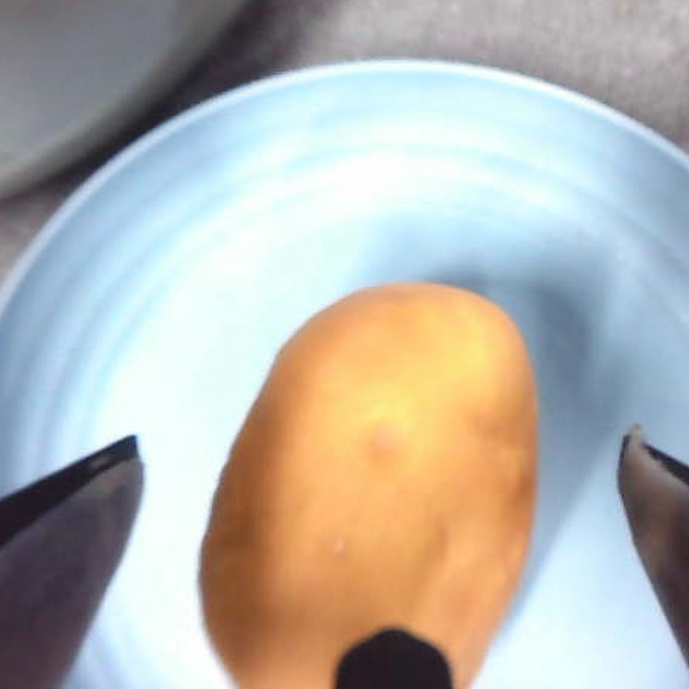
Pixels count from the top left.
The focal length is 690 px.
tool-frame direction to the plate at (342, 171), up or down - up
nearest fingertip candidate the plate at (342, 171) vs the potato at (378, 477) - the potato
